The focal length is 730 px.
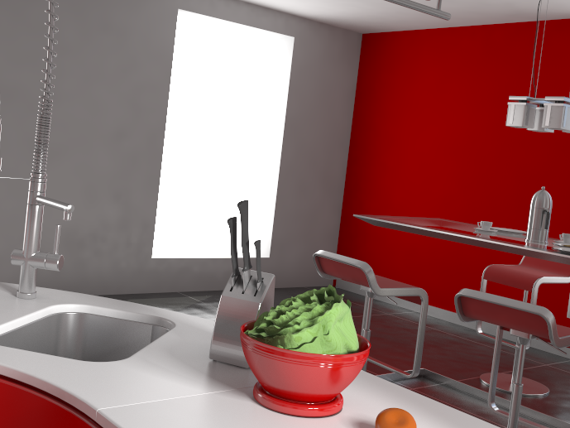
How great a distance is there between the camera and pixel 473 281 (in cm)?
639

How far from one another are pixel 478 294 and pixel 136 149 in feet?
12.1

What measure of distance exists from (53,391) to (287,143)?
19.2 feet

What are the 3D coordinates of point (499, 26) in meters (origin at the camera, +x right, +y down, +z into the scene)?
(1.82, -1.60, 6.26)

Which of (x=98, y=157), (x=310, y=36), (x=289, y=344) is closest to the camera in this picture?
(x=289, y=344)

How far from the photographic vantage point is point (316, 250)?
7.43 m

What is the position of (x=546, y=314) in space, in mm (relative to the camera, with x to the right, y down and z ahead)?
(947, 362, 2730)

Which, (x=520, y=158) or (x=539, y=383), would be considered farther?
(x=520, y=158)

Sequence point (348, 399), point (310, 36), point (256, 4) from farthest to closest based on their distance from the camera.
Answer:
1. point (310, 36)
2. point (256, 4)
3. point (348, 399)

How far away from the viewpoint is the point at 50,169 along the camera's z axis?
5.48 m

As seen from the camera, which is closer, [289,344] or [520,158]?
[289,344]

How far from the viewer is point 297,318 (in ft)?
4.06

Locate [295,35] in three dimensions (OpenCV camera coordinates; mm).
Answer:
(101, -1686, 6869)

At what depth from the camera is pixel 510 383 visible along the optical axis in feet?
15.7

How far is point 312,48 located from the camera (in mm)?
7028

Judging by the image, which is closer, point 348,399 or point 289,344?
point 289,344

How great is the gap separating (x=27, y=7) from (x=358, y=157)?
3565 millimetres

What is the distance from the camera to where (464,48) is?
651 cm

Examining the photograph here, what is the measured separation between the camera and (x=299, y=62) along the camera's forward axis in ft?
22.8

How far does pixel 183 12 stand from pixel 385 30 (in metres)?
2.07

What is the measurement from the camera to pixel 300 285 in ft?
24.1

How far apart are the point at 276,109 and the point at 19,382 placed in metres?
5.88

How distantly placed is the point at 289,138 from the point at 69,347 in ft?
17.5
